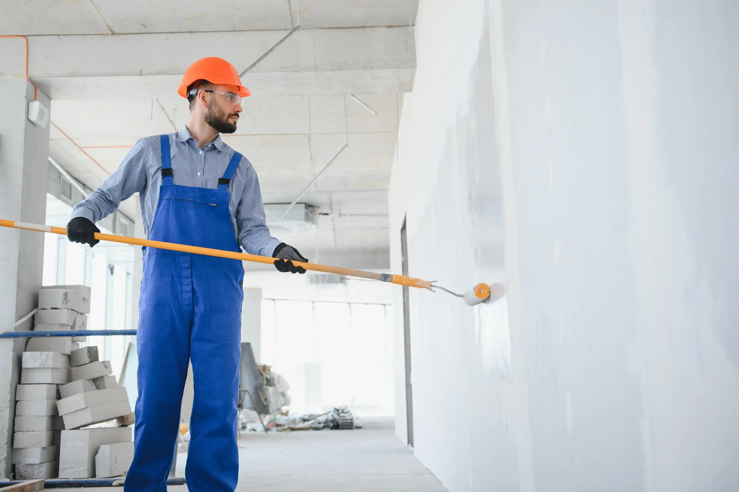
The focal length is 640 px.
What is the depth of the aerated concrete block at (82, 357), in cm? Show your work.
Endpoints: (69, 359), (98, 351)
Actual size ≈ 17.7 cm
Size in the image = √((98 − 69)² + (359 − 351)²) = 30 px
Depth = focal length × actual size ÷ size in the image = 640 × 17.7 ÷ 30 = 377.6 cm
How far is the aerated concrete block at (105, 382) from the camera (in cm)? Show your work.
Endpoints: (94, 383), (116, 379)
Actual size ≈ 13.8 cm
Size in the image = √((116 − 94)² + (383 − 379)²) = 22 px
Depth = focal length × actual size ÷ size in the image = 640 × 13.8 ÷ 22 = 401.5 cm
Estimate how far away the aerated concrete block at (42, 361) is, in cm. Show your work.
Endpoints: (21, 359), (69, 360)
Actual size ≈ 26.7 cm
Size in the image = √((69 − 21)² + (360 − 359)²) = 48 px
Depth = focal length × actual size ÷ size in the image = 640 × 26.7 ÷ 48 = 356.0 cm
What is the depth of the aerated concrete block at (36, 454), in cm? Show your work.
Endpoints: (11, 456), (55, 453)
Actual size ≈ 23.8 cm
Size in the image = √((55 − 11)² + (456 − 453)²) = 44 px
Depth = focal length × actual size ÷ size in the image = 640 × 23.8 ÷ 44 = 346.2 cm
